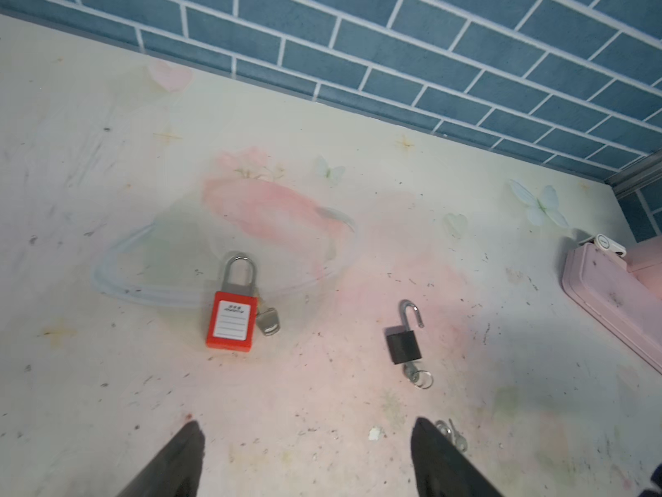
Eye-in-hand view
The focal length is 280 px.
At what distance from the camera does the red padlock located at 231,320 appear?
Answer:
Somewhere near 23.6 cm.
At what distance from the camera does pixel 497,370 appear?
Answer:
Somewhere near 33.6 cm.
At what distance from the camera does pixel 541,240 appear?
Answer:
Somewhere near 46.4 cm.
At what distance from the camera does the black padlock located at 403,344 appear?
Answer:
Somewhere near 29.5 cm.
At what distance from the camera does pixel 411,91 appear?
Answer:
Somewhere near 45.9 cm.
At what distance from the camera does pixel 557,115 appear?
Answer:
Somewhere near 50.7 cm.
